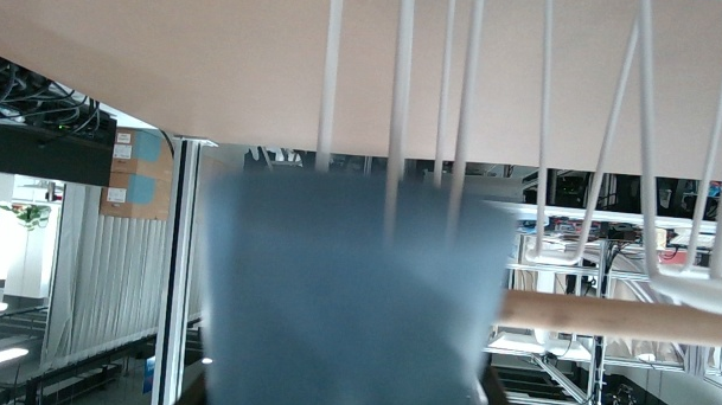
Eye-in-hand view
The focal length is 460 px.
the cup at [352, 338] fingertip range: 8 cm
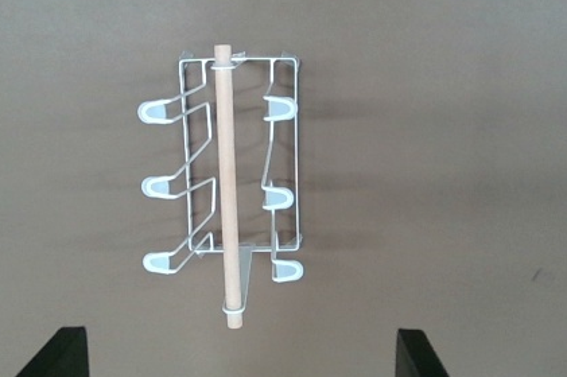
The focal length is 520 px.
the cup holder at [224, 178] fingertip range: 28 cm
